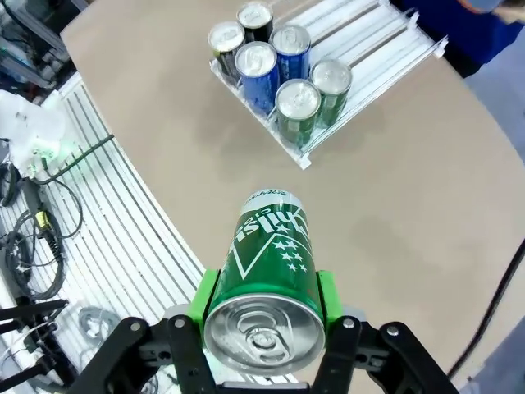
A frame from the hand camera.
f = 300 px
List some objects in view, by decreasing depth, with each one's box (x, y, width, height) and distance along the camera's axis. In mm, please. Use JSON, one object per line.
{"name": "white slotted rack", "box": [0, 74, 296, 310], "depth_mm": 620}
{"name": "white slotted rack", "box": [210, 0, 237, 169], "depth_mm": 459}
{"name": "black soda can", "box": [208, 21, 37, 64], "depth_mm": 362}
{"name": "black soda can", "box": [237, 2, 36, 41], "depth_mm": 360}
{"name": "blue soda can", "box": [235, 41, 45, 74], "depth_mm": 335}
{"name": "blue soda can", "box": [270, 25, 41, 59], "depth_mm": 334}

